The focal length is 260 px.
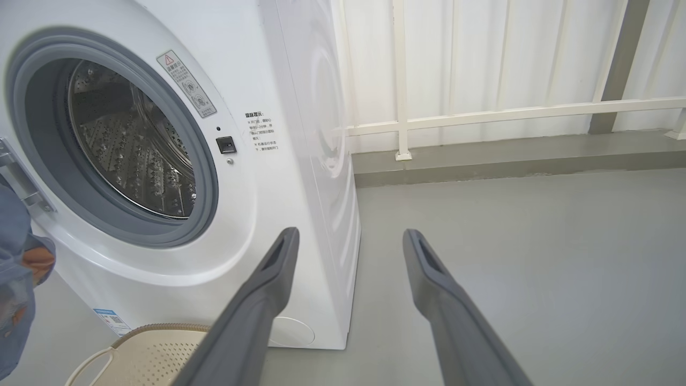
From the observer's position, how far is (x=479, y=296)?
0.59 m

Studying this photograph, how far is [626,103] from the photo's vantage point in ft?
3.02

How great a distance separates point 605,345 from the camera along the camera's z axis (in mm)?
452

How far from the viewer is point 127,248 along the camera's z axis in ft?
1.54

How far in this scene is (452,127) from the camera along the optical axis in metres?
1.18

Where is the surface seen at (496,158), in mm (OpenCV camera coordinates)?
(616, -134, 1038)

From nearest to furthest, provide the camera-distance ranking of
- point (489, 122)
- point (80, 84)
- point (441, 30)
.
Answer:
point (80, 84) → point (441, 30) → point (489, 122)

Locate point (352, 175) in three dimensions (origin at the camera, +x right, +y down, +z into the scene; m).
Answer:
(0.031, -0.046, 0.730)

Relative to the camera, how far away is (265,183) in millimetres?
337

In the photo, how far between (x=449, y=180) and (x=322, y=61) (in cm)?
80.1

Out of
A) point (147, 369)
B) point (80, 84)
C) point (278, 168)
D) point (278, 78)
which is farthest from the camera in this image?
point (147, 369)

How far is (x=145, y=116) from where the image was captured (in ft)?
2.03

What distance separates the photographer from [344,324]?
19.78 inches

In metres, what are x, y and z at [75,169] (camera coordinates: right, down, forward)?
(-0.460, -0.040, 0.439)

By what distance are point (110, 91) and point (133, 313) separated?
1.518 feet

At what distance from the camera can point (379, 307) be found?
1.998 ft

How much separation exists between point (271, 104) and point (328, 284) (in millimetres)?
283

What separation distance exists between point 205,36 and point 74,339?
2.882 feet

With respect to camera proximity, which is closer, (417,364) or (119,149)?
(417,364)

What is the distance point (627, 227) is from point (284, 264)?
1.02m

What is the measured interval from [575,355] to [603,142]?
0.98 meters

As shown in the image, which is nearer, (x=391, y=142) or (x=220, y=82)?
(x=220, y=82)

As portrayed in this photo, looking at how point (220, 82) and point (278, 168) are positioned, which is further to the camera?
point (278, 168)
